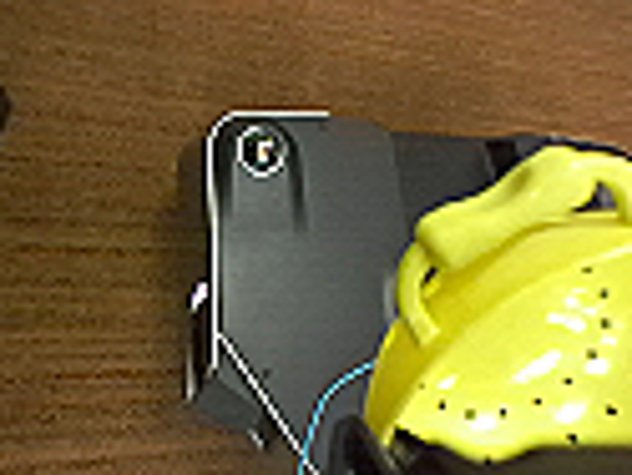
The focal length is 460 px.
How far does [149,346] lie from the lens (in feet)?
2.266

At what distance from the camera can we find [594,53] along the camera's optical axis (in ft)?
3.832

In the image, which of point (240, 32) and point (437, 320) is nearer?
point (437, 320)

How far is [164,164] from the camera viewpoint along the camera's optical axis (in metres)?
0.764

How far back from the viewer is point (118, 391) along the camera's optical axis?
2.083 ft

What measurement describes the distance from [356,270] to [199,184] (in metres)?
0.205

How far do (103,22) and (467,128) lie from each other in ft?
2.457

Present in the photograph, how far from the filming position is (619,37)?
1194 millimetres

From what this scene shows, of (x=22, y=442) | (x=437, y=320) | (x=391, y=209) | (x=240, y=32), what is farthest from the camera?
(x=240, y=32)

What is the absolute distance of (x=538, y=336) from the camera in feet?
0.521

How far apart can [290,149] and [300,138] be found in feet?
0.064

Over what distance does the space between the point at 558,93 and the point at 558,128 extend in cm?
9.0

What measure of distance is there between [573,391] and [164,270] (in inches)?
26.42

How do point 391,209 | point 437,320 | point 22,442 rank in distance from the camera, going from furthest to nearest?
point 22,442 → point 391,209 → point 437,320

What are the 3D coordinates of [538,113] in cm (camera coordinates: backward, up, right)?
(-109.4, 28.5, 50.8)

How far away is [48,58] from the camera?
0.700m

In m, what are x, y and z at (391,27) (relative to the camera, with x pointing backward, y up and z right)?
(-0.933, 0.422, 0.150)

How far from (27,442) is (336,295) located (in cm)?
54.5

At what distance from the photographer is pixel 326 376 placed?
0.463 metres

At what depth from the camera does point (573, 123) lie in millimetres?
1186

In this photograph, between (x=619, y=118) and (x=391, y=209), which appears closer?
(x=391, y=209)

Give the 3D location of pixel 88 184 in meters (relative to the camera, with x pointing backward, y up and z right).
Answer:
(-0.688, 0.083, -0.354)

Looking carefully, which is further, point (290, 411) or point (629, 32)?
point (629, 32)
